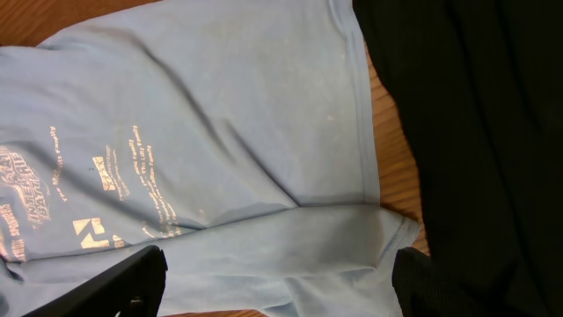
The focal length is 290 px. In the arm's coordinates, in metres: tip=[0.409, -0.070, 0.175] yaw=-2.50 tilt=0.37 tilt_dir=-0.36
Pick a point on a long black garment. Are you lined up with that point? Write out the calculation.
Long black garment: pixel (466, 54)
Where the gripper would land: (319, 172)
Gap right in the image ≈ 0.111 m
Gap up in the image ≈ 0.100 m
Image right, in the arm's axes = (cos(yaw), sin(yaw)) = (cos(-2.50), sin(-2.50)) = (-0.801, -0.598)
Image up, in the arm's axes = (-sin(yaw), cos(yaw)) = (0.598, -0.801)
Move = gap right * image right + gap up * image up = 0.111 * (-0.801, -0.598) + 0.100 * (0.598, -0.801) = (-0.029, -0.146) m
Goal = tip + move = (0.409, -0.070) + (-0.029, -0.146) = (0.380, -0.216) m
Distance to move = sqrt((-0.029)^2 + (-0.146)^2) = 0.149 m
Lined up (within 0.02 m)? 0.149 >= 0.02, so no
